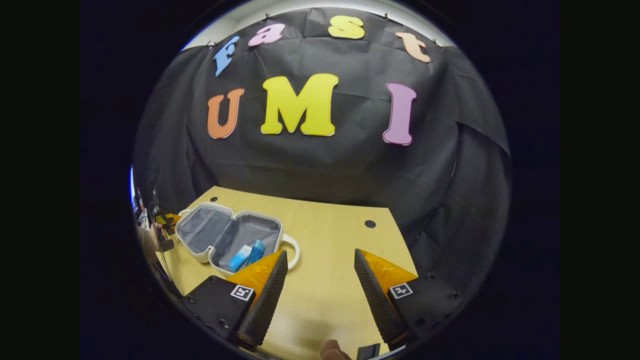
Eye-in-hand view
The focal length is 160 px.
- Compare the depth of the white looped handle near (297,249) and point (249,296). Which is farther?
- The white looped handle near (297,249), it's more distant.
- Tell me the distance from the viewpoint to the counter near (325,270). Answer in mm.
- Maybe 464mm.
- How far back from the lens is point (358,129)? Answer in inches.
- Around 24.9in.
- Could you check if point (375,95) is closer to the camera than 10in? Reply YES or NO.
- NO
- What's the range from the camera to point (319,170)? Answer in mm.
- That's 760mm.
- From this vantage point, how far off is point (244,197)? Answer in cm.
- 83.9cm, roughly.
